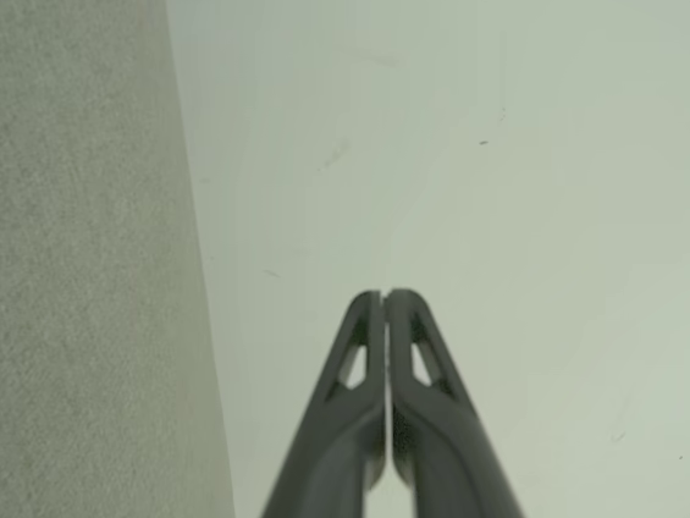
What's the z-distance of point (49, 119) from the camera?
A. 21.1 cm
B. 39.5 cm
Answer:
A. 21.1 cm
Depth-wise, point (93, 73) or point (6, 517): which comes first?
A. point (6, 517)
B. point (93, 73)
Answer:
A. point (6, 517)
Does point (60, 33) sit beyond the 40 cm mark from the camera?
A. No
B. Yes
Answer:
A. No
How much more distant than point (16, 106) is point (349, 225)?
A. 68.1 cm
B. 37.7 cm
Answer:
B. 37.7 cm
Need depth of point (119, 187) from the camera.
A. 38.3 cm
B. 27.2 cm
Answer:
B. 27.2 cm
